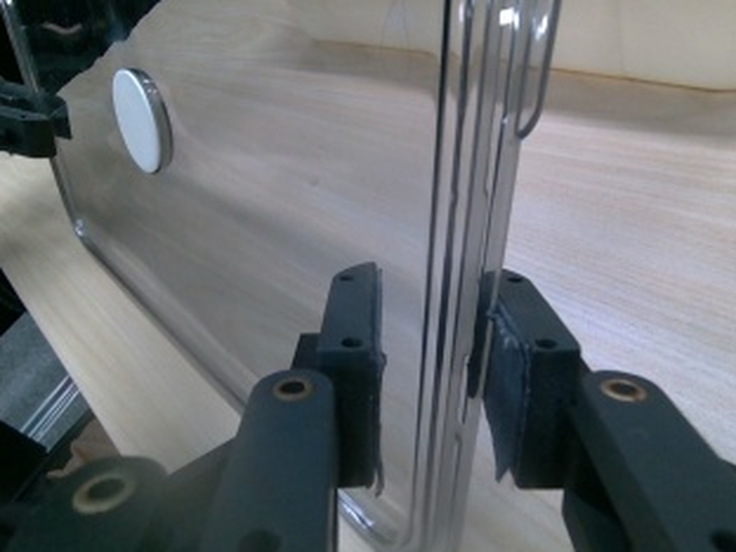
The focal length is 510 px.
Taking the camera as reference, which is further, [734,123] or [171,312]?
[171,312]

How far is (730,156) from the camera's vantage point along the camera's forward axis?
0.169 metres

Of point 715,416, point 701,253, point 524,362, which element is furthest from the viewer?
point 701,253

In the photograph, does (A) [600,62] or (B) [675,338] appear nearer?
(B) [675,338]

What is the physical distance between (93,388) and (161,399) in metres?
0.049

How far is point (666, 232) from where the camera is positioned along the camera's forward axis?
0.540 feet

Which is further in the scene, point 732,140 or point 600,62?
point 600,62

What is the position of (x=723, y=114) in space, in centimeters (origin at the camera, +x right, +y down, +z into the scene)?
(12.7, -5.8, 17.9)

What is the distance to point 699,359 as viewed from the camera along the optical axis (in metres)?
0.140

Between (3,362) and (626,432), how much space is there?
164.9 cm

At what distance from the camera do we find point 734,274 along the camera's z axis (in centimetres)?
14.8

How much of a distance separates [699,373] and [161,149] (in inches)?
8.54

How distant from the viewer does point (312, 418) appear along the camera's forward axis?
6.3cm

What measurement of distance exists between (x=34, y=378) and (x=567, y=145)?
1429 millimetres

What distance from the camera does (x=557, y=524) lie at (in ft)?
0.436

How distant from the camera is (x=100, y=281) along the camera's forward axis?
302 mm

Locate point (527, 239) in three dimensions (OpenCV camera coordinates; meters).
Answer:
(0.058, -0.013, 0.186)

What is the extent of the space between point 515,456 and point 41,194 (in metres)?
0.445

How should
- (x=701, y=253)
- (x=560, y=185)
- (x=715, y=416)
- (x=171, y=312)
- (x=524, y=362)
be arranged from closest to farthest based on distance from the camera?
(x=524, y=362) → (x=715, y=416) → (x=701, y=253) → (x=560, y=185) → (x=171, y=312)

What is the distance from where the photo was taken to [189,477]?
61mm

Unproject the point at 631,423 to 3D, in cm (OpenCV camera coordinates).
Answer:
(3.2, 1.8, 6.1)

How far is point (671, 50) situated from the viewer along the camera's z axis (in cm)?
18.0

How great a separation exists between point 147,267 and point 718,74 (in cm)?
26.1
